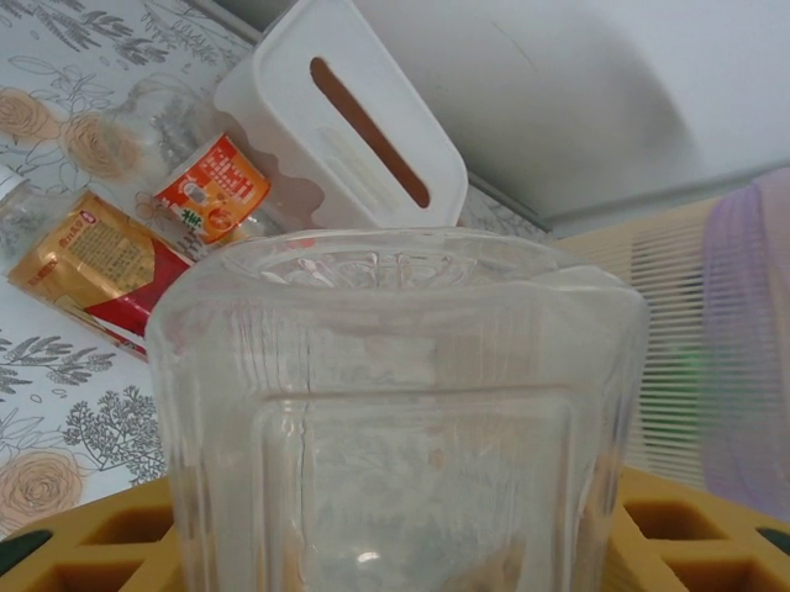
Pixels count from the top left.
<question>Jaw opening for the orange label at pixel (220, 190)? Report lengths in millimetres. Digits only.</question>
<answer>53</answer>
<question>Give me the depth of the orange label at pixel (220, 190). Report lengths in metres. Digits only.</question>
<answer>0.279</answer>
